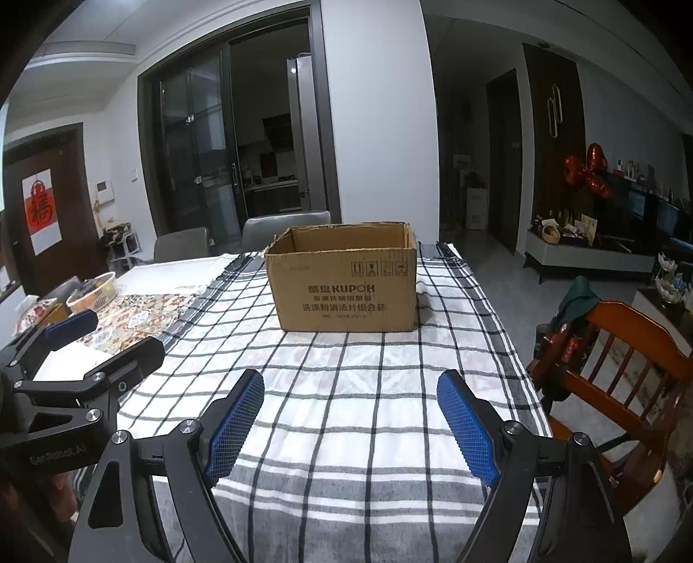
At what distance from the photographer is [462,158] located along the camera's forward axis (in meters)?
3.15

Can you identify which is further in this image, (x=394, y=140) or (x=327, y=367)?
(x=394, y=140)

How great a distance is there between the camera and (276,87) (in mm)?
2778

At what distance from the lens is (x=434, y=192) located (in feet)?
4.71

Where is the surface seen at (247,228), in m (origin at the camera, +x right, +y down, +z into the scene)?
(-0.399, -0.270, 0.955)

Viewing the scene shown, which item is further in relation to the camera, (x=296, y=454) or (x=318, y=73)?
(x=318, y=73)

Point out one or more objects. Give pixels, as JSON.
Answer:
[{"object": "wooden chair", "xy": [615, 360]}]

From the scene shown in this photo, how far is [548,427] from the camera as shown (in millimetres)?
238

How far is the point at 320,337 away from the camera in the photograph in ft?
1.50

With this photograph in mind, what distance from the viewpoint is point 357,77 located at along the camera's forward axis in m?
1.13

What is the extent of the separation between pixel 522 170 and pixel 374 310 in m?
2.74

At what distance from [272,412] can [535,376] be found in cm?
47.3

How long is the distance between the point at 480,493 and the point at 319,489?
0.17 m

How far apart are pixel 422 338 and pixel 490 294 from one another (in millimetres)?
1768

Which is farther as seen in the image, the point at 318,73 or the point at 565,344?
the point at 318,73

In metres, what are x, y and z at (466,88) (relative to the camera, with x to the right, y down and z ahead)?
(1.589, -2.866, 2.555)

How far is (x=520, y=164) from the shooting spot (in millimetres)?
2111

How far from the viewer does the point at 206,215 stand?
1789 mm
